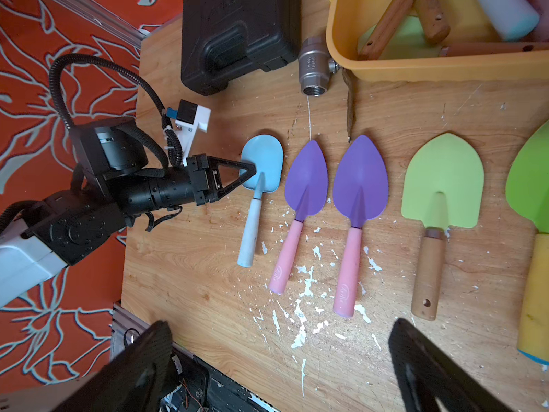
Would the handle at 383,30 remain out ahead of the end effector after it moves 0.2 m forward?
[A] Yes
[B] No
A
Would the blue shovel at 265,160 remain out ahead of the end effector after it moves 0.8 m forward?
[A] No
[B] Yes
A
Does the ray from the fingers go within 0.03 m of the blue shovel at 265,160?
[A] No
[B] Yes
A
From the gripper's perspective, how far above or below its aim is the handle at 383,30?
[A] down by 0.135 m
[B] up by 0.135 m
B
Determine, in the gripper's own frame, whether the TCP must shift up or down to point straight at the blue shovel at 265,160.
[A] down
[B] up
A
